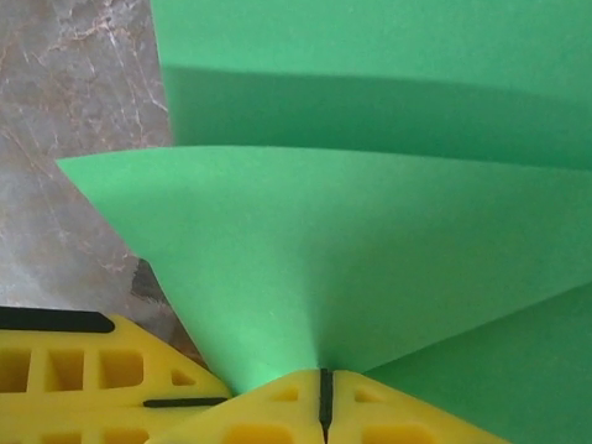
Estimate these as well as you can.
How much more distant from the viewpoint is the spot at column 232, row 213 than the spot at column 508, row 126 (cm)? 4
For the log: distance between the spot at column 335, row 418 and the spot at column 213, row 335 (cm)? 5
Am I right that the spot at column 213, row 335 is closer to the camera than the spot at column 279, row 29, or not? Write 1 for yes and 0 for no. 0
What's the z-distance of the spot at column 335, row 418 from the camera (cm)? 7
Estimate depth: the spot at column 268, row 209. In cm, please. 9
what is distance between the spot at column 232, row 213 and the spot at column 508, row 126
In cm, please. 6
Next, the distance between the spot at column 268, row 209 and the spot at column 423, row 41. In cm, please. 4
